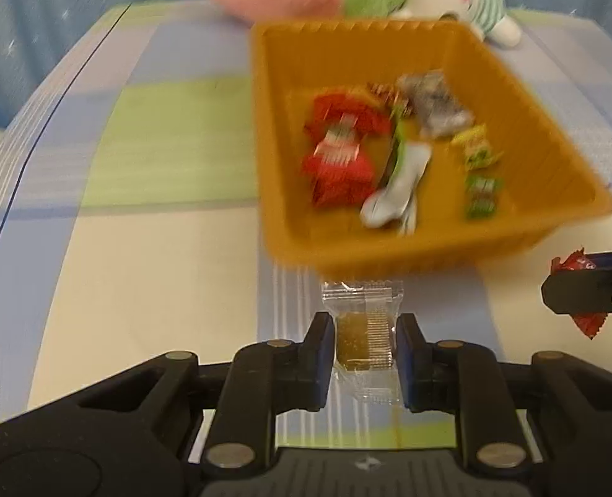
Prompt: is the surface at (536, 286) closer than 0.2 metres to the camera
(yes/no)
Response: No.

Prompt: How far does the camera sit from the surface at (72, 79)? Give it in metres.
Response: About 0.467 metres.

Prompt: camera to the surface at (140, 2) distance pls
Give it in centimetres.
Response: About 65.2 centimetres.

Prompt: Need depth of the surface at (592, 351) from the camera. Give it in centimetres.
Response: About 25.3 centimetres.

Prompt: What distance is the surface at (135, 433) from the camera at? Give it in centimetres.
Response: About 6.7 centimetres.

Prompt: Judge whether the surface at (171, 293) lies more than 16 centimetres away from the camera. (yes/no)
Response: Yes.

